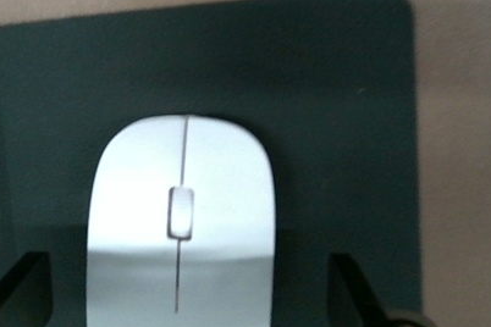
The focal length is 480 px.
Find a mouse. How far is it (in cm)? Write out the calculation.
Position in the image: (181, 215)
Endpoints: (87, 251), (274, 251)
Size in the image = 274 - 87 = 187 px
True size ≈ 5.8 cm
Distance from the camera = focal length * true size / size in the image = 480 * 5.8 / 187 = 14.9 cm
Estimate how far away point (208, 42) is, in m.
0.153
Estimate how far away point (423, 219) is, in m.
0.161
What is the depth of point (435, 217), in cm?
16.1
